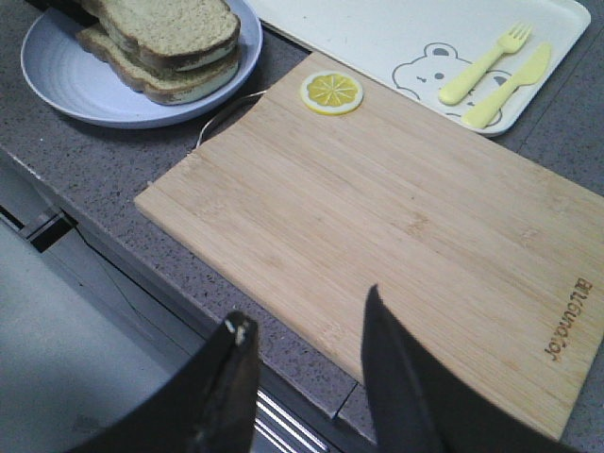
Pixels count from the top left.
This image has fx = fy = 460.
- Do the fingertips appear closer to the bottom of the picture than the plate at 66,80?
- Yep
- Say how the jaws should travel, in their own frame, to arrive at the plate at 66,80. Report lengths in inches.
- Left by 9.0 in / up by 1.3 in / forward by 14.5 in
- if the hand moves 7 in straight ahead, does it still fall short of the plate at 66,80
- Yep
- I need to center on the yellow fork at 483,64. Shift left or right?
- Right
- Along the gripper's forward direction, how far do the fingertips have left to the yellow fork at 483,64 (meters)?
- 0.399 m
